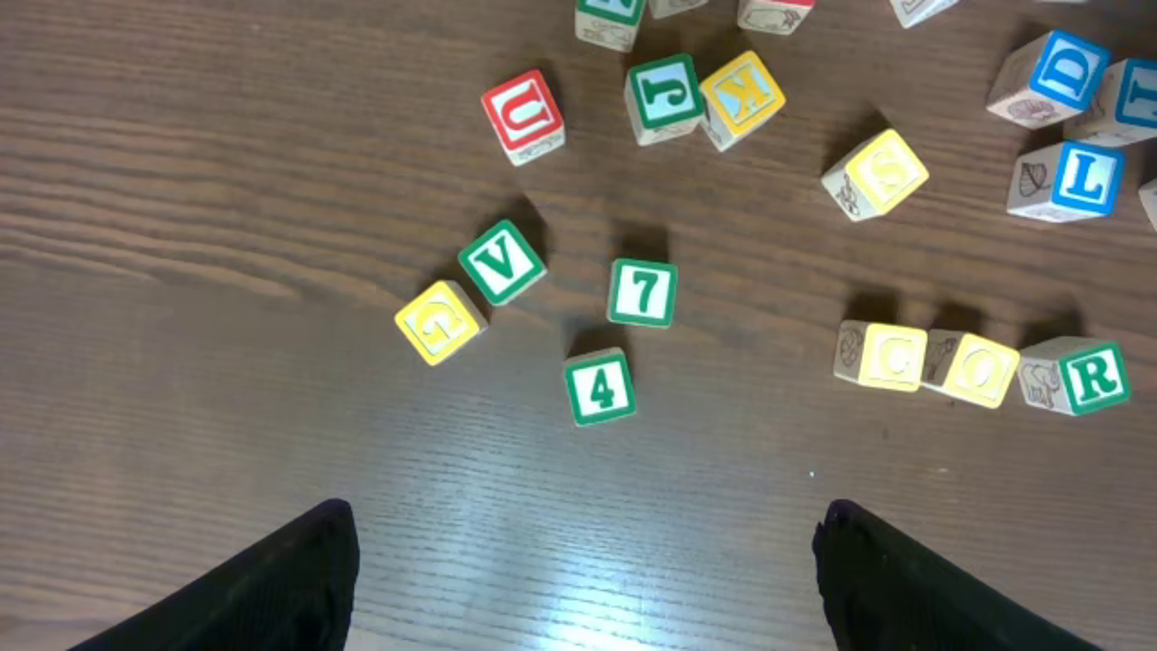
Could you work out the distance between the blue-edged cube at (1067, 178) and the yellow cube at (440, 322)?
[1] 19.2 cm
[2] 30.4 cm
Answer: [2] 30.4 cm
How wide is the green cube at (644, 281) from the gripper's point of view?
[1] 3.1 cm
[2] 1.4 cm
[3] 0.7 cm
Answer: [1] 3.1 cm
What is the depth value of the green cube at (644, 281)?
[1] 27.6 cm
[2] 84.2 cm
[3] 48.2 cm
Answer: [1] 27.6 cm
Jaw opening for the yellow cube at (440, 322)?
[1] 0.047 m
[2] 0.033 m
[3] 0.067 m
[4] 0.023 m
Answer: [2] 0.033 m
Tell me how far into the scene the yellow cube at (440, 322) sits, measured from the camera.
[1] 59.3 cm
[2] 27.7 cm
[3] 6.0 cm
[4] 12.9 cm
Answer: [2] 27.7 cm
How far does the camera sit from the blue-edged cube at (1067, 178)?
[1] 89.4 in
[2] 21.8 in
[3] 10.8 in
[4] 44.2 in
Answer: [3] 10.8 in
